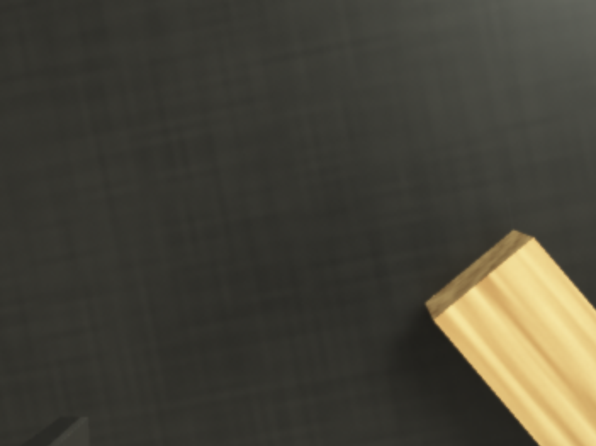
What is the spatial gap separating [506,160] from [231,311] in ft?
0.24

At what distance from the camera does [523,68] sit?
0.15m

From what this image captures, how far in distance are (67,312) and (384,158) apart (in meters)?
0.09

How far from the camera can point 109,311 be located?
0.17 m

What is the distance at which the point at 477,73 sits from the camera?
153 millimetres

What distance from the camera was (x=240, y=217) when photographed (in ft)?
0.53

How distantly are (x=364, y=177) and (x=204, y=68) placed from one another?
0.05 meters

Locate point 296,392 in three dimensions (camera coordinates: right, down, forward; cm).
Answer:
(0.0, 4.0, 16.3)

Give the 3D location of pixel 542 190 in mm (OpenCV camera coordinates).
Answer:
(57, -7, 154)

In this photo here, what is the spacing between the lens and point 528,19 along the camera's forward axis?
0.495 ft

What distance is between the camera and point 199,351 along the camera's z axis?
16.4 cm

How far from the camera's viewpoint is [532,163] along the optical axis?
0.503ft

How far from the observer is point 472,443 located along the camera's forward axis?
160 millimetres
